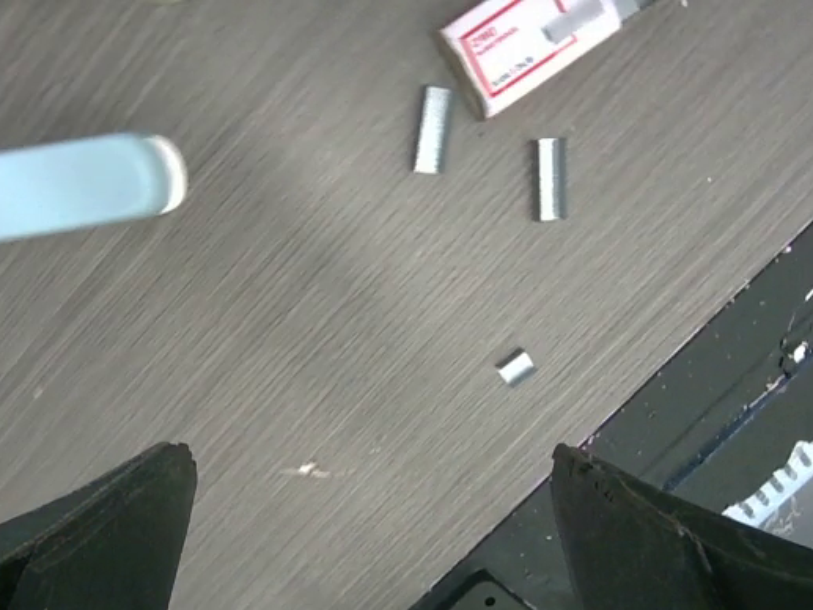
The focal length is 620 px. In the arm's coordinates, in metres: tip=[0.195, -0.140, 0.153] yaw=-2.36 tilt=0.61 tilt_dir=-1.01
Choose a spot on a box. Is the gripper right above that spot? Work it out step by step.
Box: pixel (502, 47)
Spot straight below the gripper: (324, 334)
Gap right in the picture ≈ 0.072 m
Gap up in the picture ≈ 0.120 m
Picture right, in the arm's axes = (cos(yaw), sin(yaw)) = (cos(-2.36), sin(-2.36)) = (-0.710, -0.704)
Picture up, in the arm's axes = (-sin(yaw), cos(yaw)) = (0.704, -0.710)
Move = gap right × picture right + gap up × picture up = 0.072 × (-0.710, -0.704) + 0.120 × (0.704, -0.710) = (0.033, -0.136) m
New position = tip + move = (0.195, -0.140) + (0.033, -0.136) = (0.228, -0.276) m
Length of the move = √(0.033² + (-0.136)²) = 0.140 m
Lined up (within 0.02 m)? 0.140 ≥ 0.02, so no
